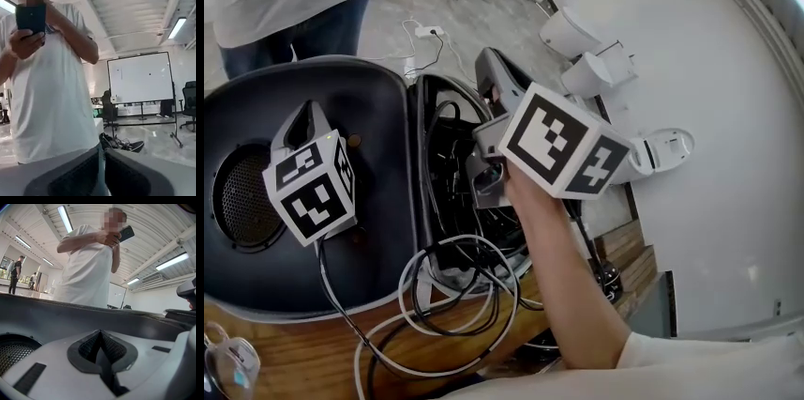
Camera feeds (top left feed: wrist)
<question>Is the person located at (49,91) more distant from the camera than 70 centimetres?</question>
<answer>no</answer>
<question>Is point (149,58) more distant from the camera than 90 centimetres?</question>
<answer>yes</answer>
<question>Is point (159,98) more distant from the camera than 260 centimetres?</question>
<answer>no</answer>
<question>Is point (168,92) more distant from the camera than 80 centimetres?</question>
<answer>yes</answer>
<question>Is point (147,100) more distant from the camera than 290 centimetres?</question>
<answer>no</answer>
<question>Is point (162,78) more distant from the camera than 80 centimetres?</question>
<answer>yes</answer>
